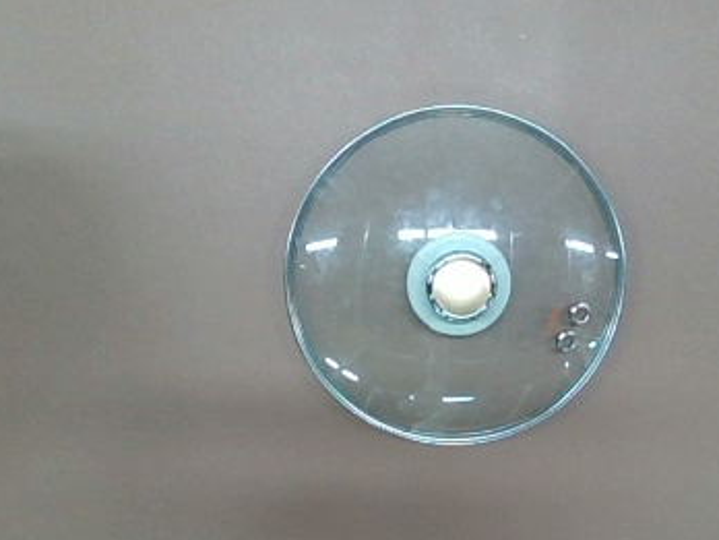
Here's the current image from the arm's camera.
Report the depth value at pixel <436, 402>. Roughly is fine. approx. 58 centimetres
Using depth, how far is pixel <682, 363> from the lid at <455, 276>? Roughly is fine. approx. 19 centimetres
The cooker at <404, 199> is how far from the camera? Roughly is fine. I don't see the cooker anywhere in the frame.
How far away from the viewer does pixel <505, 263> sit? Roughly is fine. approx. 54 centimetres
